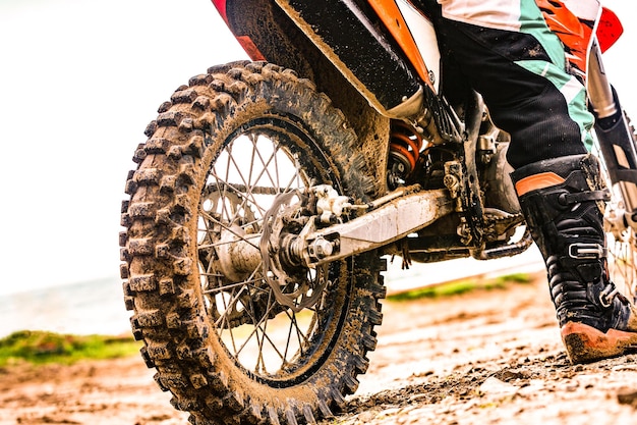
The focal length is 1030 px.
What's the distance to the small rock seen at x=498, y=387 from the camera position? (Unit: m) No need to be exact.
1.9
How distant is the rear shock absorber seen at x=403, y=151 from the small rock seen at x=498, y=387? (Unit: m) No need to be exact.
0.7
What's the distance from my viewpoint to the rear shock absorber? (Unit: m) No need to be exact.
2.4
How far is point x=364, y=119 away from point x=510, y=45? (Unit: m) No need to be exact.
0.4
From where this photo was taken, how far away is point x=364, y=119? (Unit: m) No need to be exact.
2.3
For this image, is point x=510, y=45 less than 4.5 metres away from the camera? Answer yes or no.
Yes
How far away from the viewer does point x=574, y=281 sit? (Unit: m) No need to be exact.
2.1
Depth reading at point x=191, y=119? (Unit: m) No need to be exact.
1.9
